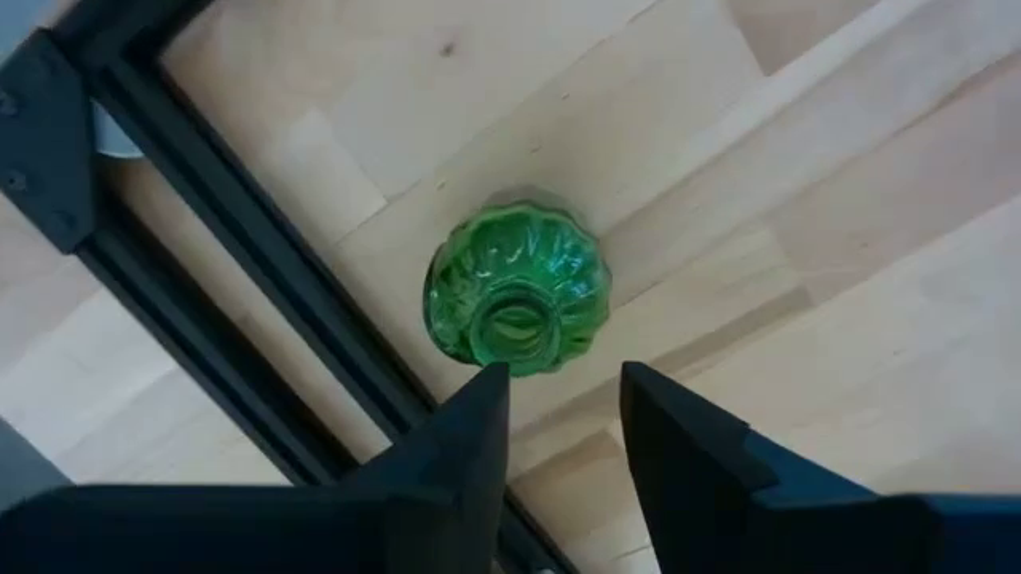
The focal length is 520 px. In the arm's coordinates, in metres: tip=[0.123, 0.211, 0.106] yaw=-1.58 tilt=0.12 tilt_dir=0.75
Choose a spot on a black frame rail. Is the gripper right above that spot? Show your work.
Black frame rail: pixel (83, 61)
Spot straight below the gripper: (562, 305)
Offset right in the picture ~ -0.182 m
Offset up in the picture ~ 0.082 m
Picture right, in the arm's axes = (cos(yaw), sin(yaw)) = (cos(-1.58), sin(-1.58)) = (-0.009, -1.000)
Picture up, in the arm's axes = (-sin(yaw), cos(yaw)) = (1.000, -0.009)
Move = offset right * picture right + offset up * picture up = -0.182 * (-0.009, -1.000) + 0.082 * (1.000, -0.009) = (0.084, 0.181) m
Goal = tip + move = (0.123, 0.211) + (0.084, 0.181) = (0.207, 0.392) m
Distance to move = sqrt(0.084**2 + 0.181**2) = 0.200 m
Lined up (within 0.02 m)? 0.200 >= 0.02, so no
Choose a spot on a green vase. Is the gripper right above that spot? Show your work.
Green vase: pixel (516, 297)
Spot straight below the gripper: (562, 305)
Offset right in the picture ~ -0.014 m
Offset up in the picture ~ 0.004 m
Picture right, in the arm's axes = (cos(yaw), sin(yaw)) = (cos(-1.58), sin(-1.58)) = (-0.009, -1.000)
Picture up, in the arm's axes = (-sin(yaw), cos(yaw)) = (1.000, -0.009)
Move = offset right * picture right + offset up * picture up = -0.014 * (-0.009, -1.000) + 0.004 * (1.000, -0.009) = (0.004, 0.014) m
Goal = tip + move = (0.123, 0.211) + (0.004, 0.014) = (0.127, 0.225) m
Distance to move = sqrt(0.004**2 + 0.014**2) = 0.015 m
Lined up (within 0.02 m)? 0.015 < 0.02, so yes
